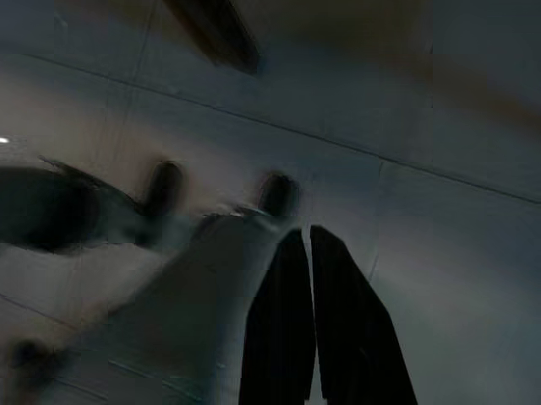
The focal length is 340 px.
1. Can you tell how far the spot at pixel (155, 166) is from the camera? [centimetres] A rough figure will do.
about 71 cm
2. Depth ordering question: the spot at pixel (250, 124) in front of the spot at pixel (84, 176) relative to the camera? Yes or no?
no
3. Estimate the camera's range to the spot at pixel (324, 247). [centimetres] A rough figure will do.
about 9 cm
